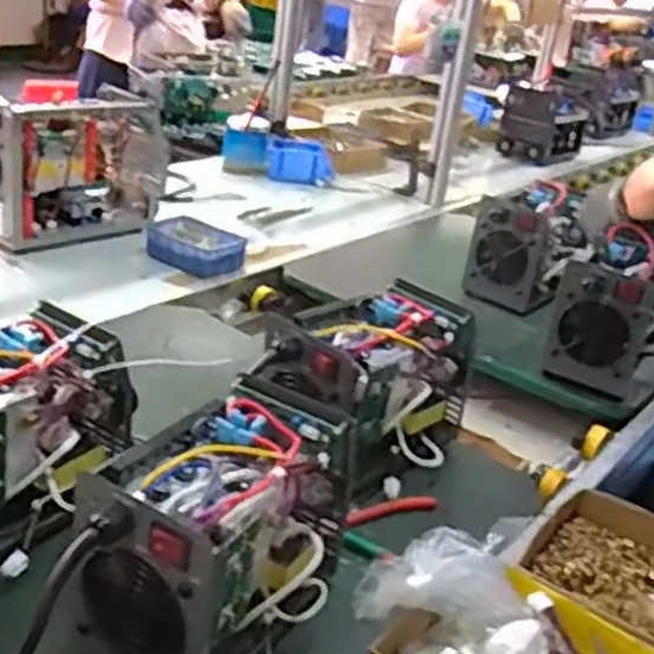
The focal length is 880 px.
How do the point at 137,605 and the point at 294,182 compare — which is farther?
the point at 294,182

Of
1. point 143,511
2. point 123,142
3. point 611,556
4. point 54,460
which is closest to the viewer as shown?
point 143,511

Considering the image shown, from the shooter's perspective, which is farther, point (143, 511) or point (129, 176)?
point (129, 176)

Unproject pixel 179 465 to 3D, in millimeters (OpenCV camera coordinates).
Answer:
(-104, 97, 614)

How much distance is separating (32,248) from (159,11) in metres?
1.276

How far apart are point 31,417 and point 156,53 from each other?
1.938 m

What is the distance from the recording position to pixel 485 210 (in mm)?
1348

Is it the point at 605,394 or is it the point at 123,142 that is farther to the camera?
the point at 123,142

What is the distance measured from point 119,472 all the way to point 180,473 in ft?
0.140

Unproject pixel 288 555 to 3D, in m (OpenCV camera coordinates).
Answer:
(-0.030, 0.176, 0.682)

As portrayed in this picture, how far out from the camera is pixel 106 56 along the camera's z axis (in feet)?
7.996

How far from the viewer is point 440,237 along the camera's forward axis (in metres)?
1.835

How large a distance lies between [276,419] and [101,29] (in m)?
2.082

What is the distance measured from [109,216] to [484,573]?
0.972m

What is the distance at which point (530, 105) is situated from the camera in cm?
233.1

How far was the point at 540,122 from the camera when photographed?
232.2 centimetres

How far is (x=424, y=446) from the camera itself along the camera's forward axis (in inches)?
36.69

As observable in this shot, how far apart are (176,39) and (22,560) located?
6.704 feet

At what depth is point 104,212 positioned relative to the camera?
143.2 centimetres

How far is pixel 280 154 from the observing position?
6.176ft

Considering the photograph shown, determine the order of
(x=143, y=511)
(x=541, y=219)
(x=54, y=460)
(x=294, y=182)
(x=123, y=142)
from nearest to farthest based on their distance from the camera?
1. (x=143, y=511)
2. (x=54, y=460)
3. (x=541, y=219)
4. (x=123, y=142)
5. (x=294, y=182)

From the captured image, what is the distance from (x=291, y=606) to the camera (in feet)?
2.267

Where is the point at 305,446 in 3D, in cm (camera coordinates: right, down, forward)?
(-1.7, 9.4, 69.4)
